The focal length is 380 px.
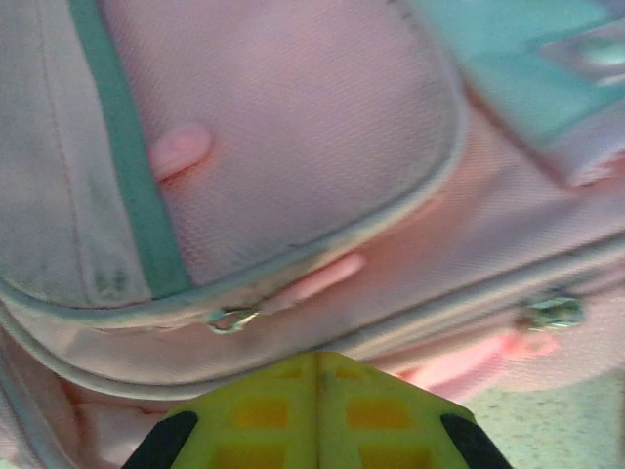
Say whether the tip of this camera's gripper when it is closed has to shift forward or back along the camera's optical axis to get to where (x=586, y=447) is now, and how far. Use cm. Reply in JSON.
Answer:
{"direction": "forward", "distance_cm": 14.5}

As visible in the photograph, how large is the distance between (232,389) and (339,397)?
0.020 metres

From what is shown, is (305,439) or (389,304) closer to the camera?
(305,439)

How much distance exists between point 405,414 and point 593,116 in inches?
3.37

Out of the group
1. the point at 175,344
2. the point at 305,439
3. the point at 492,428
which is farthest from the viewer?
the point at 492,428

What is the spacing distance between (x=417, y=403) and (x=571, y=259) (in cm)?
5.8

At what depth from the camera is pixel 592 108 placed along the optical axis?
0.310 feet

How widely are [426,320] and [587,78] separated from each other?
7.7 centimetres

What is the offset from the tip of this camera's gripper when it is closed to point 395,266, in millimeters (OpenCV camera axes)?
(20, -26, 5)

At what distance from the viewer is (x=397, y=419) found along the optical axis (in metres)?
0.067

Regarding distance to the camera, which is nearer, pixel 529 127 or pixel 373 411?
pixel 373 411

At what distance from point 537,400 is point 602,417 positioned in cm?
4.6

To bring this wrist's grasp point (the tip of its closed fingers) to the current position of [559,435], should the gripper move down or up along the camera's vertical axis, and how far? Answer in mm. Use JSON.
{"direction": "down", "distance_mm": 92}

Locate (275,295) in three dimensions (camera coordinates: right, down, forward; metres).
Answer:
(-0.009, 0.014, 0.089)

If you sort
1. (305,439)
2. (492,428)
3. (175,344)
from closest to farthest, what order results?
(305,439), (175,344), (492,428)

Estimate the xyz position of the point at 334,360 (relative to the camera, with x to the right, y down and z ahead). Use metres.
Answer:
(0.005, 0.028, 0.083)

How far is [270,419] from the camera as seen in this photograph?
0.070 meters

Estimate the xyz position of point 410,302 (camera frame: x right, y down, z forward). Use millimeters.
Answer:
(25, 17, 96)

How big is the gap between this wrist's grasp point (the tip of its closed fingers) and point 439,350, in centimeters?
3.7

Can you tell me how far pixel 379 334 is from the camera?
3.66 inches

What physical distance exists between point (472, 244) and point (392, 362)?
3.8cm

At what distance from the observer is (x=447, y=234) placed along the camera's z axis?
9.8 cm

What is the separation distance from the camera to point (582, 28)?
113 millimetres

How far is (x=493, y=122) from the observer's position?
0.107 metres

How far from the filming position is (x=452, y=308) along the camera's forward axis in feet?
0.315

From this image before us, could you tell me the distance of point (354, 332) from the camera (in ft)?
0.308

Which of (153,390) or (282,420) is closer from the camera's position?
(282,420)
